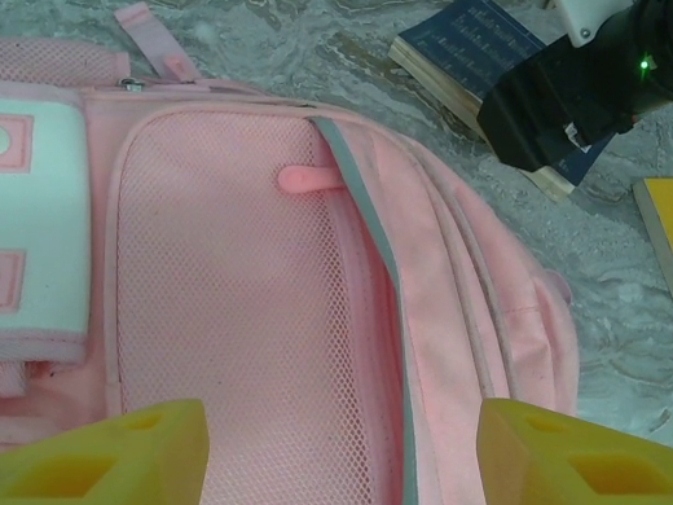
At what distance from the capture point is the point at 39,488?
2.66 inches

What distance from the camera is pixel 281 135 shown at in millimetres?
230

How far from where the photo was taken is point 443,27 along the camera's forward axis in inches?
16.95

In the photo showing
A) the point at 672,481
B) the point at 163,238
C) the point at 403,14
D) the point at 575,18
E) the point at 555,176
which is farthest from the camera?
the point at 403,14

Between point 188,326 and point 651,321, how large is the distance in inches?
13.61

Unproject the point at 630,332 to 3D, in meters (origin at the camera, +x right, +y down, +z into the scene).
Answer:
(0.215, 0.058, 0.371)

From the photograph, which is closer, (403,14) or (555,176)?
(555,176)

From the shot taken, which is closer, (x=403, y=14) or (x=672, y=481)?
(x=672, y=481)

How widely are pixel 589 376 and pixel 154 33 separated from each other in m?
0.399

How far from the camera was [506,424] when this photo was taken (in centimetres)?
7.9

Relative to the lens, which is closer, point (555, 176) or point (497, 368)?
point (497, 368)

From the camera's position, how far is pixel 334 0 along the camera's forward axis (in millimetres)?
430

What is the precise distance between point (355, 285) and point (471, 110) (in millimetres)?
247

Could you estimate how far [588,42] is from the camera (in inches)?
10.92

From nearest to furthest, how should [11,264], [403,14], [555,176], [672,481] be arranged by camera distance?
1. [672,481]
2. [11,264]
3. [555,176]
4. [403,14]

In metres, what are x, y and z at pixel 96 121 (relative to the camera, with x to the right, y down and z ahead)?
(-0.103, -0.056, 0.214)

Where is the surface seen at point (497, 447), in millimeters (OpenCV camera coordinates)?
(27, 32, 84)

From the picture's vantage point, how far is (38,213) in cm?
18.9

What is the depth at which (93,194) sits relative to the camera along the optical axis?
0.660 ft

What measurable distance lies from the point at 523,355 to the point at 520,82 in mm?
163

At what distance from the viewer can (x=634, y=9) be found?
252 mm

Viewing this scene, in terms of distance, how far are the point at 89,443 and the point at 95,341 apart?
12.1 cm
